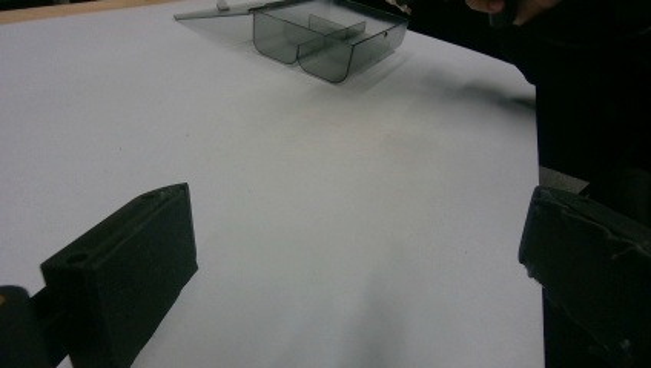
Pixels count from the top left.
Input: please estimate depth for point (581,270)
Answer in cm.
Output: 7.1 centimeters
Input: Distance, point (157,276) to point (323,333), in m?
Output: 0.100 meters
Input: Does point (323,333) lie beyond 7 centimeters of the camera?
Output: yes
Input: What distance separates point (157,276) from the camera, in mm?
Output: 70 millimeters
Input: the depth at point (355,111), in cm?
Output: 31.8 centimeters
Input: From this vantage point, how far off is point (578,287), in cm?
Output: 7.2 centimeters
